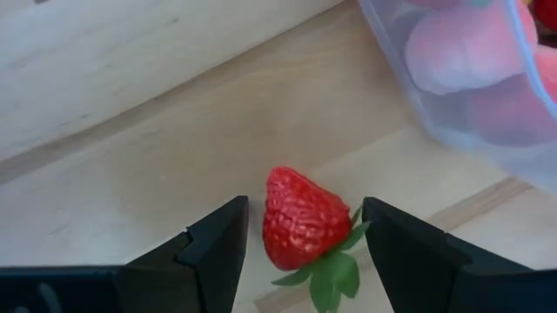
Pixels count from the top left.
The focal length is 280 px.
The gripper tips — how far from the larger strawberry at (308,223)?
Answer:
14 mm.
